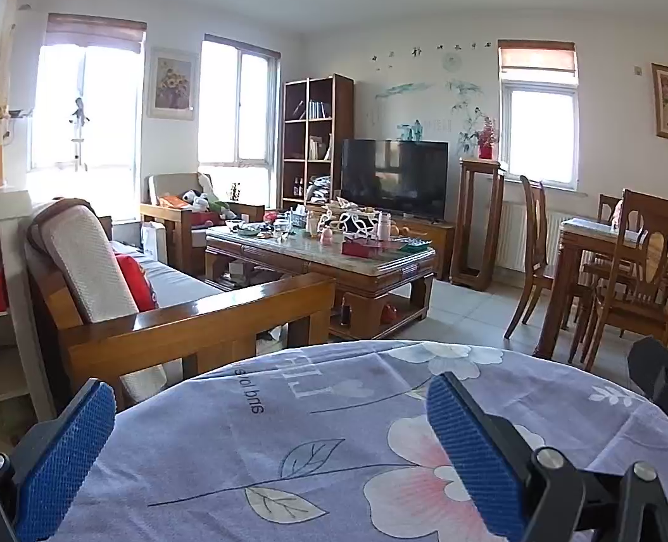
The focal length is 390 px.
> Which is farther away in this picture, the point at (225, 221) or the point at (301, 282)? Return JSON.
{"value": "point at (225, 221)"}
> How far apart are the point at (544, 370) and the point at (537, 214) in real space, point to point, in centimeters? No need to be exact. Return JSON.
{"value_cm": 253}
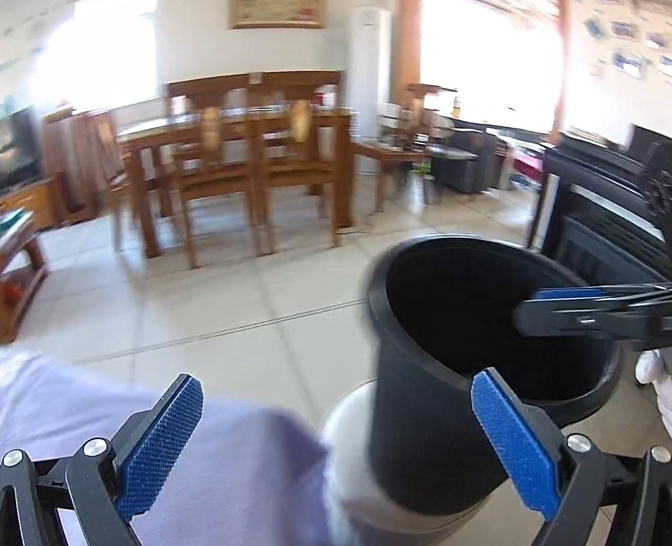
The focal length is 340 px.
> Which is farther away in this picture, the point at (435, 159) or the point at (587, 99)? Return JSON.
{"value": "point at (435, 159)"}
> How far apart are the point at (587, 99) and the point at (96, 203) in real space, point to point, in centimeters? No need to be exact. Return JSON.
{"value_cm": 412}
